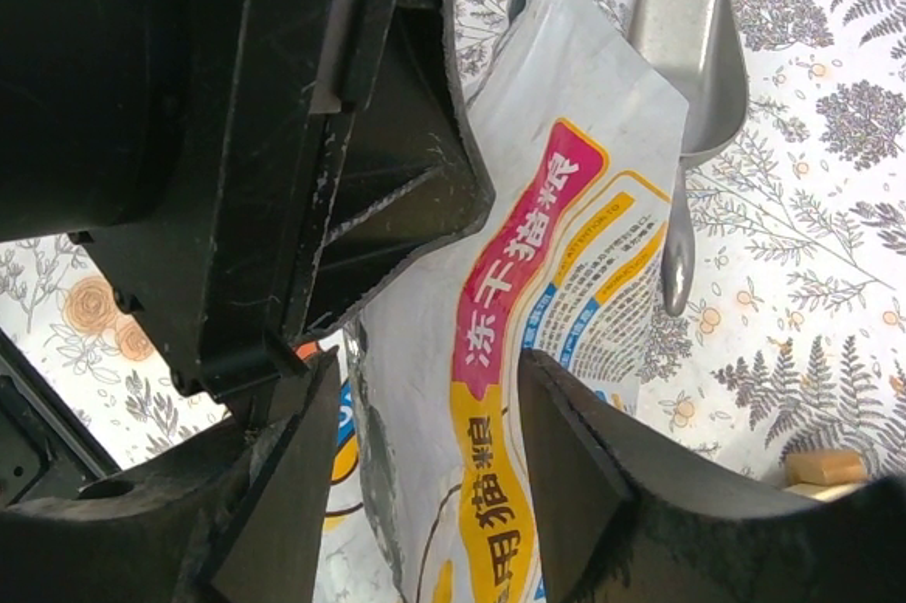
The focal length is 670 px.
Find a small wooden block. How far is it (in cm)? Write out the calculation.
Pixel: (833, 465)
Endpoints: (785, 467), (864, 467)
Span in the image = 864 - 785 = 79 px
Real span ≈ 4.3 cm
Depth = focal length * real span / span in the image = 670 * 4.3 / 79 = 36.5 cm
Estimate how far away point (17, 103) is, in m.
0.066
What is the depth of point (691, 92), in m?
0.448
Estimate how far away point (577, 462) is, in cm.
9.0
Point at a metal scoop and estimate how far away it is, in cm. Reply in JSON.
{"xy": [683, 34], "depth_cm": 44.7}
